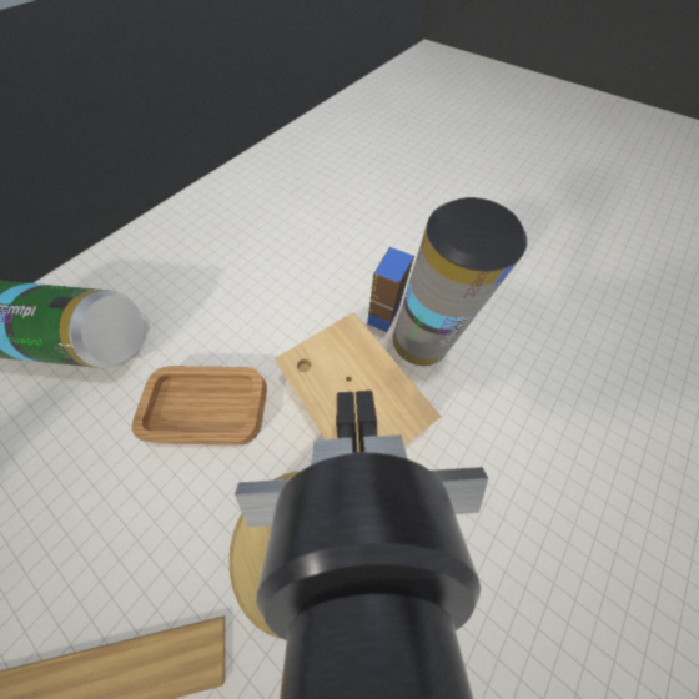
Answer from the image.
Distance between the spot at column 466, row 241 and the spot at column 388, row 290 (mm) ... 80
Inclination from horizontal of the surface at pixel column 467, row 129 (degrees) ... 0
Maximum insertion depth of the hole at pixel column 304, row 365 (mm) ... 9
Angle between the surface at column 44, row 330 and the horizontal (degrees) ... 34
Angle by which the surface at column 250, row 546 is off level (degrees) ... 0
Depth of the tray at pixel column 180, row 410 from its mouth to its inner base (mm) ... 8
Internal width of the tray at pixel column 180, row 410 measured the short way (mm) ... 47
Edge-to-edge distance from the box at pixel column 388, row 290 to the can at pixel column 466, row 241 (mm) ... 6
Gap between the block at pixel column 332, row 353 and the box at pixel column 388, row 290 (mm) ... 16
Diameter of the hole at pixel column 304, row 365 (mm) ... 11
